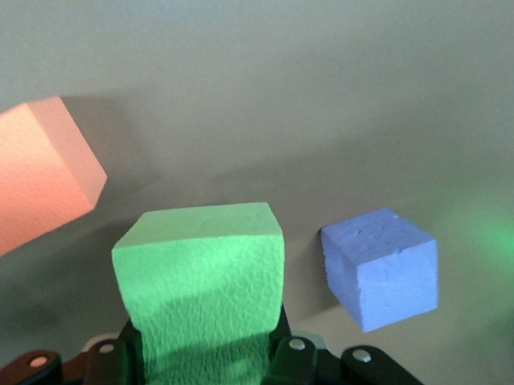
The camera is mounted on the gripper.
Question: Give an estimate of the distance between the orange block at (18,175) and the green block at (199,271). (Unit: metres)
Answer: Roughly 0.105 m in a straight line.

